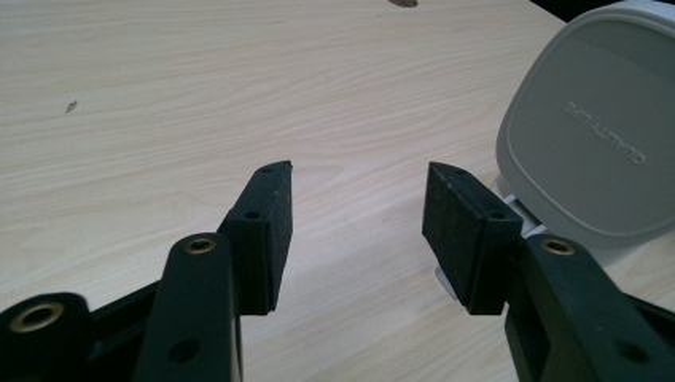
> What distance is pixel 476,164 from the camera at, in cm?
Looks like 31.7 centimeters.
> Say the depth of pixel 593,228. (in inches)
Roughly 5.4 inches from the viewpoint.
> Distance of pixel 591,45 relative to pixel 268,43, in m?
Around 0.344 meters.
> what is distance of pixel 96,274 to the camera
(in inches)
Close to 8.2 inches.
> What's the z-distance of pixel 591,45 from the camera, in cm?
Close to 11.9 centimeters.
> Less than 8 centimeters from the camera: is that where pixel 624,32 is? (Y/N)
N.
